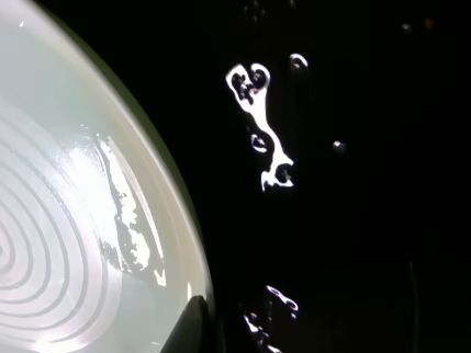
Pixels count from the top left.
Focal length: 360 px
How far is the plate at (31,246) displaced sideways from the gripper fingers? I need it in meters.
left by 0.063
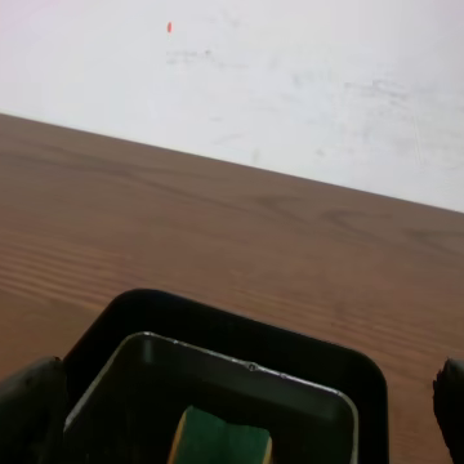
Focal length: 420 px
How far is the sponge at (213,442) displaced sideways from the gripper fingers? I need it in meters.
left by 0.020
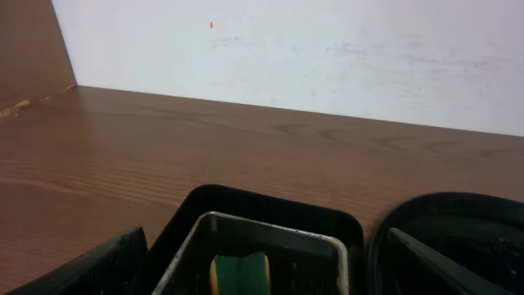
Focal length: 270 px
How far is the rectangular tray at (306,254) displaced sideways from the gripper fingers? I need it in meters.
right by 0.046
